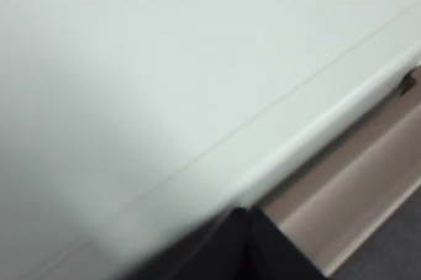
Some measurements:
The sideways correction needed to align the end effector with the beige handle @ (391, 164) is 4 centimetres to the right.
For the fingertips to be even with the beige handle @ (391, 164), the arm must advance 4 centimetres.
